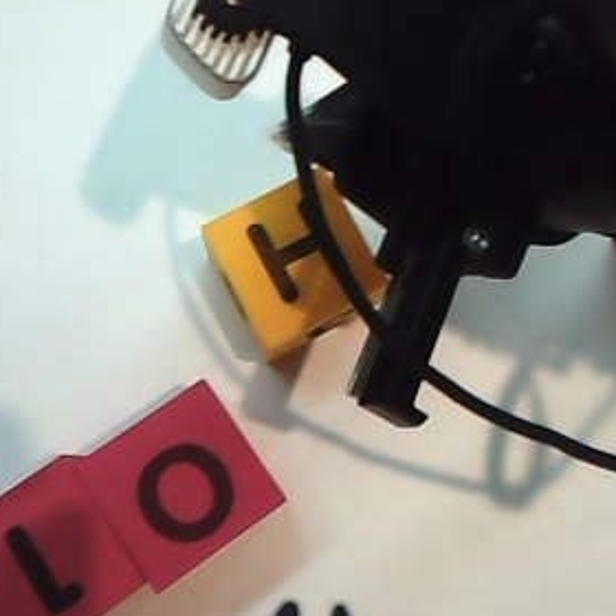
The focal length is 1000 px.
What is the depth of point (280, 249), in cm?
35.6
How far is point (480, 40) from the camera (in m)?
0.250
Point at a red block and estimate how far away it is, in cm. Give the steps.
Location: (181, 482)
Edge pixels: (117, 528), (246, 440)
Span in the image = √((246 - 117)² + (528 - 440)²) = 156 px
Real span ≈ 5.0 cm
Depth = focal length · real span / span in the image = 1000 · 5.0 / 156 = 32.1 cm
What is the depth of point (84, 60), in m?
0.415
